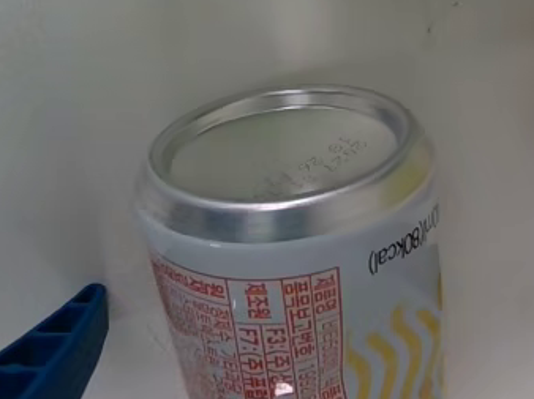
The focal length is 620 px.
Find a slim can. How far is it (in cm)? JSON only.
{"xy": [304, 346], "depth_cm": 9.3}
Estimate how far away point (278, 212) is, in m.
0.087
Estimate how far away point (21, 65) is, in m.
0.118
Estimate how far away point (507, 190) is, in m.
0.159
